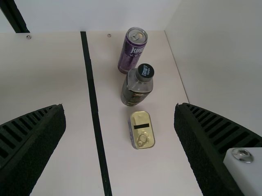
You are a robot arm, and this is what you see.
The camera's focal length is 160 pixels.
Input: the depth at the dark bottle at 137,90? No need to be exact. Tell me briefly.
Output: About 38 centimeters.
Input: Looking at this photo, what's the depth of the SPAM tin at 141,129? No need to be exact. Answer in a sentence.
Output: I'd estimate 43 centimeters.
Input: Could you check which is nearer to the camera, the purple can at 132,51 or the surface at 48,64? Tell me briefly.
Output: the purple can at 132,51
